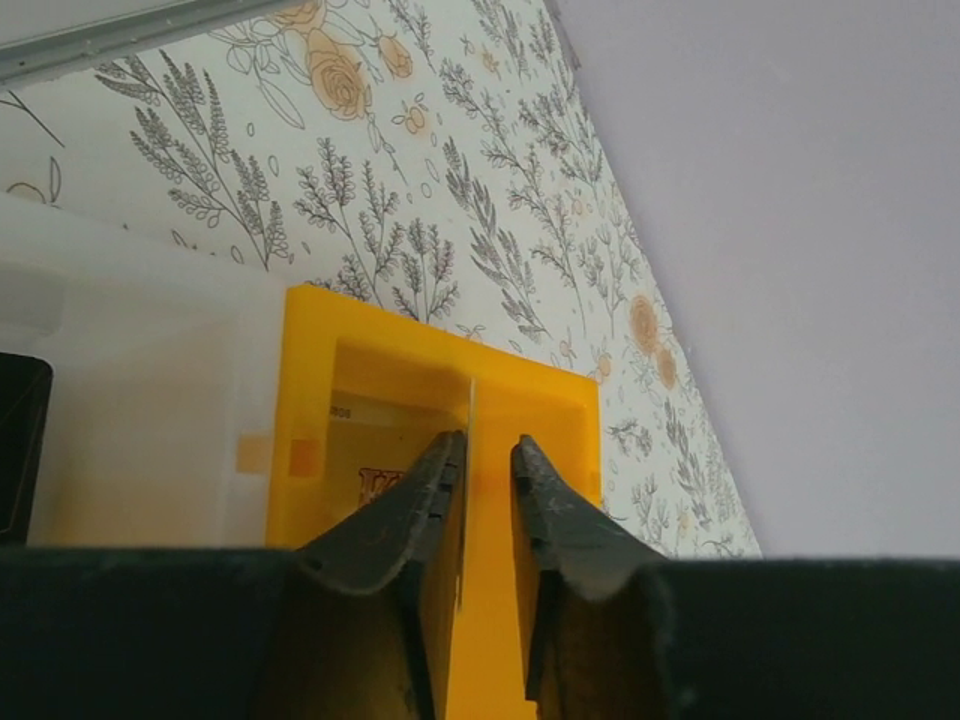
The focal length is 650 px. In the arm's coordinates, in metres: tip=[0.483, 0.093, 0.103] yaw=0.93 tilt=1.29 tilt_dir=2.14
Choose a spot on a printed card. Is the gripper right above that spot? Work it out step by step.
Printed card: at (366, 452)
Going straight down, the gripper lands at: (345, 460)
Gap right in the picture ~ 0.008 m
Gap up in the picture ~ 0.003 m
Picture right, in the arm's axes = (cos(yaw), sin(yaw)) = (cos(0.93), sin(0.93)) = (0.598, 0.802)
Picture up, in the arm's axes = (-sin(yaw), cos(yaw)) = (-0.802, 0.598)
Move = gap right * picture right + gap up * picture up = 0.008 * (0.598, 0.802) + 0.003 * (-0.802, 0.598) = (0.002, 0.008) m
Goal = tip + move = (0.483, 0.093) + (0.002, 0.008) = (0.485, 0.101) m
Length of the move = sqrt(0.002**2 + 0.008**2) = 0.008 m
Lined up (within 0.02 m)? 0.008 < 0.02, so yes
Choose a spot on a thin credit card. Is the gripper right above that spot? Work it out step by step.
Thin credit card: at (470, 411)
Going straight down, the gripper lands at: (345, 460)
Gap right in the picture ~ 0.035 m
Gap up in the picture ~ 0.018 m
Picture right, in the arm's axes = (cos(yaw), sin(yaw)) = (cos(0.93), sin(0.93)) = (0.598, 0.802)
Picture up, in the arm's axes = (-sin(yaw), cos(yaw)) = (-0.802, 0.598)
Move = gap right * picture right + gap up * picture up = 0.035 * (0.598, 0.802) + 0.018 * (-0.802, 0.598) = (0.006, 0.039) m
Goal = tip + move = (0.483, 0.093) + (0.006, 0.039) = (0.489, 0.132) m
Length of the move = sqrt(0.006**2 + 0.039**2) = 0.039 m
Lined up (within 0.02 m)? 0.039 >= 0.02, so no
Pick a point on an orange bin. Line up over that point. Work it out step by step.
Orange bin: at (560, 393)
Going straight down, the gripper lands at: (345, 460)
Gap right in the picture ~ 0.048 m
Gap up in the picture ~ 0.022 m
Picture right, in the arm's axes = (cos(yaw), sin(yaw)) = (cos(0.93), sin(0.93)) = (0.598, 0.802)
Picture up, in the arm's axes = (-sin(yaw), cos(yaw)) = (-0.802, 0.598)
Move = gap right * picture right + gap up * picture up = 0.048 * (0.598, 0.802) + 0.022 * (-0.802, 0.598) = (0.011, 0.052) m
Goal = tip + move = (0.483, 0.093) + (0.011, 0.052) = (0.494, 0.145) m
Length of the move = sqrt(0.011**2 + 0.052**2) = 0.053 m
Already lined up (within 0.02 m)? 0.053 >= 0.02, so no
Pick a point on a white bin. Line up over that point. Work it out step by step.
White bin: at (153, 404)
Going straight down, the gripper lands at: (345, 460)
Gap right in the picture ~ -0.060 m
Gap up in the picture ~ 0.005 m
Picture right, in the arm's axes = (cos(yaw), sin(yaw)) = (cos(0.93), sin(0.93)) = (0.598, 0.802)
Picture up, in the arm's axes = (-sin(yaw), cos(yaw)) = (-0.802, 0.598)
Move = gap right * picture right + gap up * picture up = -0.060 * (0.598, 0.802) + 0.005 * (-0.802, 0.598) = (-0.040, -0.045) m
Goal = tip + move = (0.483, 0.093) + (-0.040, -0.045) = (0.443, 0.048) m
Length of the move = sqrt((-0.040)**2 + (-0.045)**2) = 0.060 m
Already lined up (within 0.02 m)? 0.060 >= 0.02, so no
